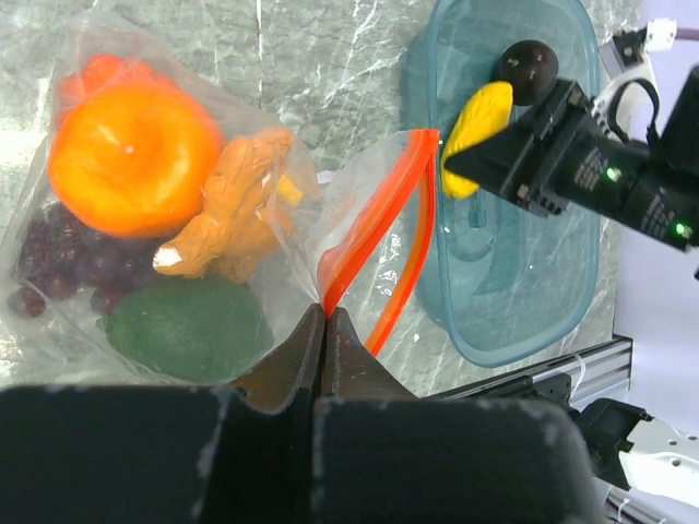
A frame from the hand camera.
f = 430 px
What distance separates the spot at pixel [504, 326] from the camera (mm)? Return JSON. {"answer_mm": 546}
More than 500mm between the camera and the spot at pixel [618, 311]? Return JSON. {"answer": true}
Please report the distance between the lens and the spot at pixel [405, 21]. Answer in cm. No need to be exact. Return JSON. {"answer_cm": 41}
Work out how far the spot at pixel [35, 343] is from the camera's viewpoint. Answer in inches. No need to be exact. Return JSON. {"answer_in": 11}
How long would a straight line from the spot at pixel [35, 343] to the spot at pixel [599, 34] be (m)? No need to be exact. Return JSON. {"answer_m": 0.74}
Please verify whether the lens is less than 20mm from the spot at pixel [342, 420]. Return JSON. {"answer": false}
